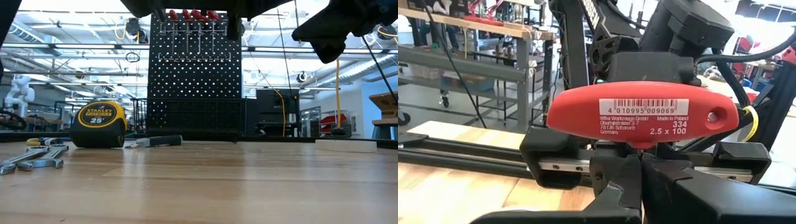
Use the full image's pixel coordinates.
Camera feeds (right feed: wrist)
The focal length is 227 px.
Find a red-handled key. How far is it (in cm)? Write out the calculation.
Pixel: (641, 115)
Endpoints: (548, 115), (738, 115)
Span in the image = 738 - 548 = 190 px
Real span: about 7.6 cm
Depth = focal length * real span / span in the image = 227 * 7.6 / 190 = 9.1 cm
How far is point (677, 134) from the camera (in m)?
0.091
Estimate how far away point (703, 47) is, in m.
0.191
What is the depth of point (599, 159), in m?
0.160
